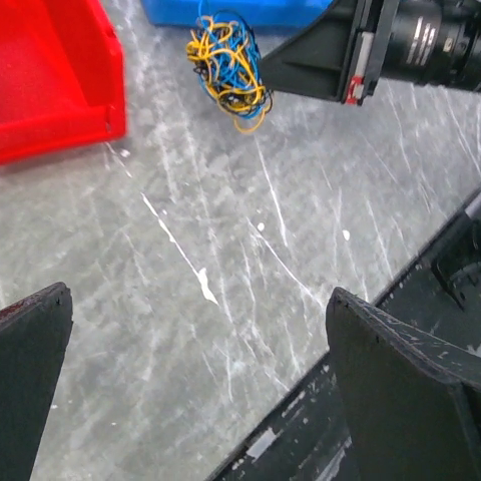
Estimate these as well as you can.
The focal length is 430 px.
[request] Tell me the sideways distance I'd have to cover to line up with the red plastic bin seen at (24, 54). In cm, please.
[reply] left 15.5 cm
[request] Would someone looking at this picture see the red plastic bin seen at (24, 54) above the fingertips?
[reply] yes
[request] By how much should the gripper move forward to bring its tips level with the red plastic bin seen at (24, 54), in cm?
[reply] 26.3 cm
